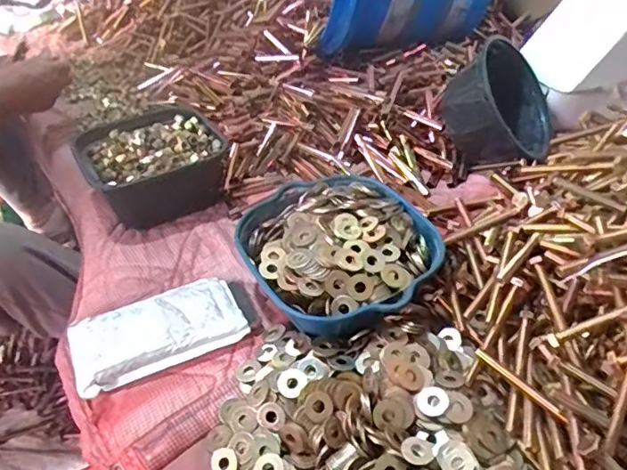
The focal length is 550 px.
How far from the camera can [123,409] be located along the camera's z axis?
1.629ft

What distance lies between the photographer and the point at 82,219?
70.8 centimetres

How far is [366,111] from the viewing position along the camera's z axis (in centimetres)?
76.8

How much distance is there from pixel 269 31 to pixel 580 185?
0.561m

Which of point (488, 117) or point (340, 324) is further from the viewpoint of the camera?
point (488, 117)

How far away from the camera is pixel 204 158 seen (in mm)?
671

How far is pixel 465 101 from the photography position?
26.67 inches

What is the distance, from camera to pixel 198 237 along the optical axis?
25.64 inches

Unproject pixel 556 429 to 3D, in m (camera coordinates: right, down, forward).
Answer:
(0.185, 0.148, 0.418)

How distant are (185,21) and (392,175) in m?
0.592

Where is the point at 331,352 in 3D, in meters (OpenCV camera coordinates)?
(0.016, 0.105, 0.492)

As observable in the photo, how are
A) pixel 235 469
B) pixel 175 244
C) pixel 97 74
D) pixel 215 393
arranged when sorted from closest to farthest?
pixel 235 469
pixel 215 393
pixel 175 244
pixel 97 74

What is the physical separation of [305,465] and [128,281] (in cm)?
28.0

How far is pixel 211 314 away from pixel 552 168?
37.9cm

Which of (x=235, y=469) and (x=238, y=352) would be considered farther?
(x=238, y=352)

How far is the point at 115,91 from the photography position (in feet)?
3.173

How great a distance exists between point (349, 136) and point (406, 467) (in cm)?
47.0

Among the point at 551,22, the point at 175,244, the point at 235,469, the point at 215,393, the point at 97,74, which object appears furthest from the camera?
the point at 97,74

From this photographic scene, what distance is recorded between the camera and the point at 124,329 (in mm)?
531

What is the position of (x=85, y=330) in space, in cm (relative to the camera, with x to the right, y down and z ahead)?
(-22.4, 9.4, 54.0)

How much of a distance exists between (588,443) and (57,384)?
0.932 metres

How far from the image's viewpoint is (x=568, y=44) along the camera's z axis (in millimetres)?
778

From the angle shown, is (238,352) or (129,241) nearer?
(238,352)
